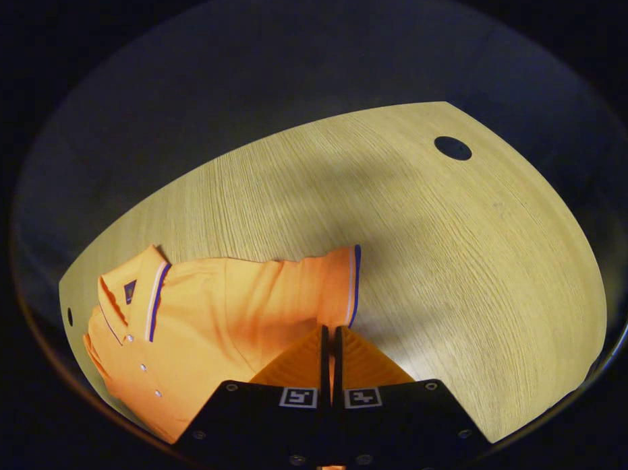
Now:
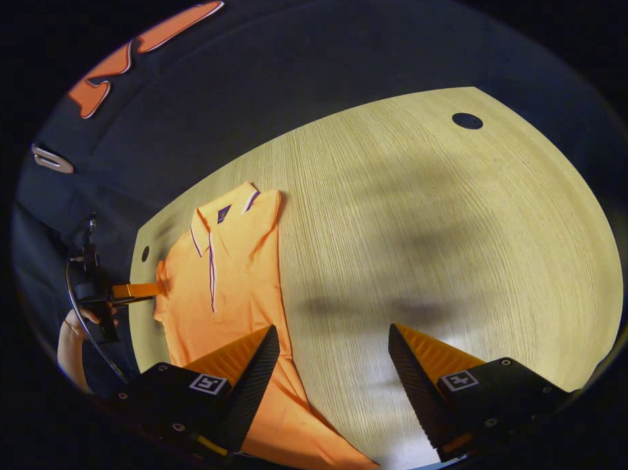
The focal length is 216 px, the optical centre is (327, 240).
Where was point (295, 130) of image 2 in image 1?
[216, 159]
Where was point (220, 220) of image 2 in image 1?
[128, 299]
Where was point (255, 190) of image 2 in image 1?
[163, 262]
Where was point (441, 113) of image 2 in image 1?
[419, 136]
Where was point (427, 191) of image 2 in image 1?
[431, 266]
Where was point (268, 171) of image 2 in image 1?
[178, 225]
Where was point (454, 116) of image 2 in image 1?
[437, 141]
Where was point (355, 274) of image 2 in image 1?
hidden
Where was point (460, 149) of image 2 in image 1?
[459, 192]
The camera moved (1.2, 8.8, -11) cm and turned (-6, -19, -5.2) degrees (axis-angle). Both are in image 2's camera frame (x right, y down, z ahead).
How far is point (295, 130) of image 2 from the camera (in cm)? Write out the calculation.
Same point in image 1: (216, 159)
Lens distortion: too large to triangulate
Depth by eye ≈ 40.9 cm
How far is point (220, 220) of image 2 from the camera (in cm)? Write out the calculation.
Same point in image 1: (128, 299)
Lens distortion: too large to triangulate
Depth by eye ≈ 36.5 cm
